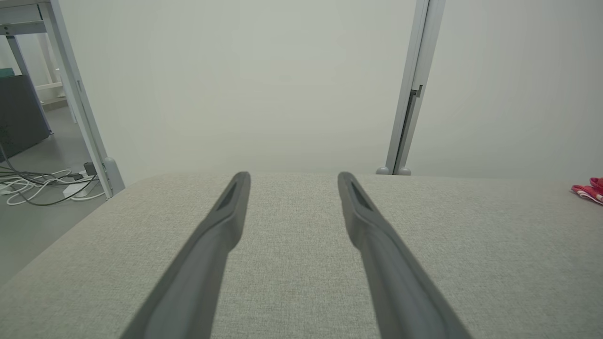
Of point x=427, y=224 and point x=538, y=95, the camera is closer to point x=427, y=224.
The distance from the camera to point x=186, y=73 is 69 centimetres.
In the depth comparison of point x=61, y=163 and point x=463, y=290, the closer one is point x=463, y=290.
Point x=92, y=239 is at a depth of 31 centimetres.
